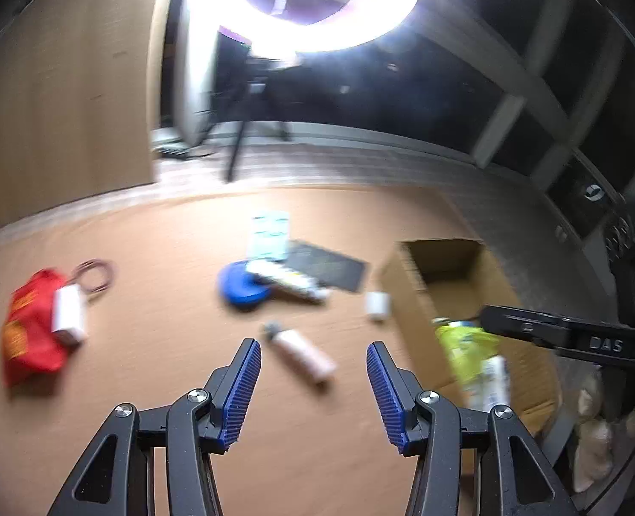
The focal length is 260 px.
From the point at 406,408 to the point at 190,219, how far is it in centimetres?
33.6

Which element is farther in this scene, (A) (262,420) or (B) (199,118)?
(B) (199,118)

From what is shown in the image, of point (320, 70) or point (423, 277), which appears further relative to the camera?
point (320, 70)

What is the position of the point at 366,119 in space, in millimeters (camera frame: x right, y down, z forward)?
(129, -362, 610)

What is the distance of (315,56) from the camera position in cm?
43.3

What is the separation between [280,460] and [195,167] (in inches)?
17.26

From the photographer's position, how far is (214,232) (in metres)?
0.316

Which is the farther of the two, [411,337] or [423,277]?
[423,277]

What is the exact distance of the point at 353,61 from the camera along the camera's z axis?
466 mm

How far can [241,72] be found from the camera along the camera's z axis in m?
0.358

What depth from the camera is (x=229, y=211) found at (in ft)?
1.131

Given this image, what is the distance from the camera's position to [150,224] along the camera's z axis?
300 millimetres

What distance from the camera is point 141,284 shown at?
246mm

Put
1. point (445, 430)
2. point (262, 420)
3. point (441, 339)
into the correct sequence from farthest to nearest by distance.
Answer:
point (441, 339), point (262, 420), point (445, 430)

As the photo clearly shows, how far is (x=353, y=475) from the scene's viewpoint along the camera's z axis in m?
0.179

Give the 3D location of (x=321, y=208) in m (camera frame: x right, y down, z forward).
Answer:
(0.006, -0.076, 0.395)

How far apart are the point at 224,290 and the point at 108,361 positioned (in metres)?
0.149

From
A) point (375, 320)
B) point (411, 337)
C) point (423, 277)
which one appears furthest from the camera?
point (423, 277)

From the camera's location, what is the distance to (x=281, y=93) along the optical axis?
482 mm

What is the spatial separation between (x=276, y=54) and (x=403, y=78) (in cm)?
39.5

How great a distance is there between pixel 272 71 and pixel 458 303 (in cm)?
44.1

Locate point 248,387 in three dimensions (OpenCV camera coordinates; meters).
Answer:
(-0.026, 0.049, 0.089)

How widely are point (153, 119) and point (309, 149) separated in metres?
0.319
